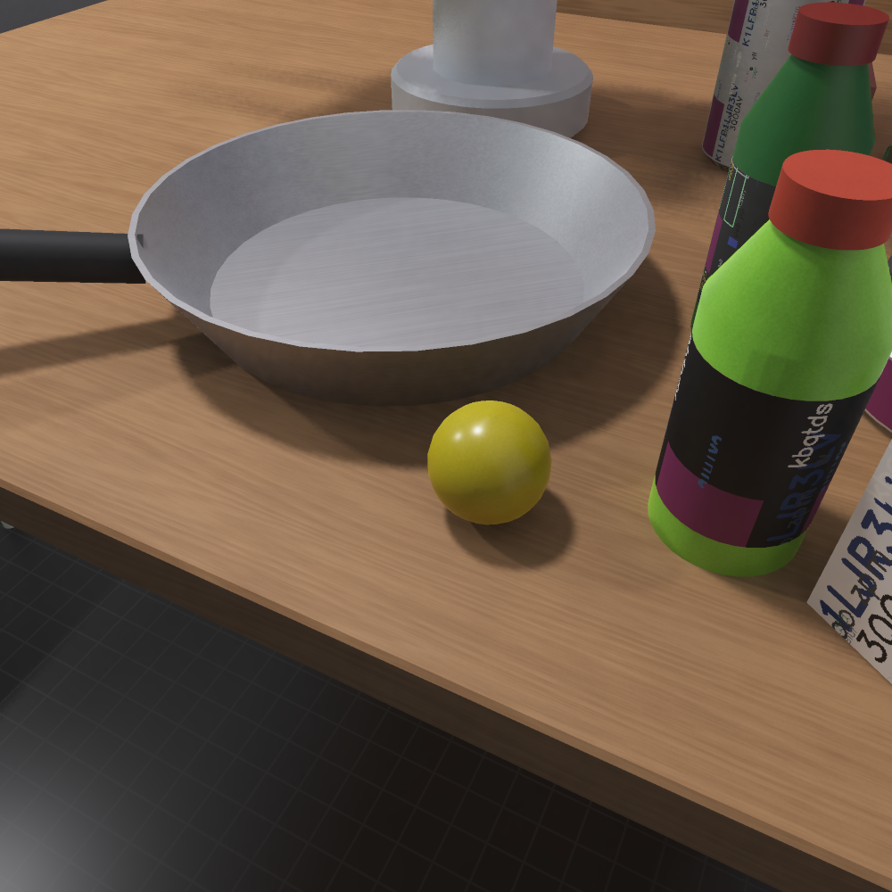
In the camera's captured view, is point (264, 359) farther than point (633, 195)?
No

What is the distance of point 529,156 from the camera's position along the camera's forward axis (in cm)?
43.6

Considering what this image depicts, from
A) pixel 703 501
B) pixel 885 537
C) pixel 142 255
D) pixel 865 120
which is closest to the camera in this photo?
pixel 885 537

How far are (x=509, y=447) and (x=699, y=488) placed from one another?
0.06 m

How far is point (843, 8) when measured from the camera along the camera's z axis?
11.04 inches

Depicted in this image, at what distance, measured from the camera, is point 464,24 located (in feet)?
1.62

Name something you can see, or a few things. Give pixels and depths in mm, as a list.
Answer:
- ball (489, 462): 249 mm
- pan (375, 251): 415 mm

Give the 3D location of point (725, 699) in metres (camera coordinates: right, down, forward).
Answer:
(0.082, 0.074, 0.228)

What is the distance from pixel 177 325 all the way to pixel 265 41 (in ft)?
1.50

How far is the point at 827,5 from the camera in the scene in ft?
0.93

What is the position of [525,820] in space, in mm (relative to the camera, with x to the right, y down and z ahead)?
(104, 486, 1015)

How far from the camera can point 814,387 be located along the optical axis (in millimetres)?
207

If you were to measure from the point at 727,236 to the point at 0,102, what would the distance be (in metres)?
0.55

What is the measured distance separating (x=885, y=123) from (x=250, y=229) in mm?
457

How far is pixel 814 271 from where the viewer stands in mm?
197

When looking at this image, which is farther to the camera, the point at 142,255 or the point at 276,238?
the point at 276,238

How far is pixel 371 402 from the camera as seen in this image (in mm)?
323

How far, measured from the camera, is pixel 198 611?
0.28 meters
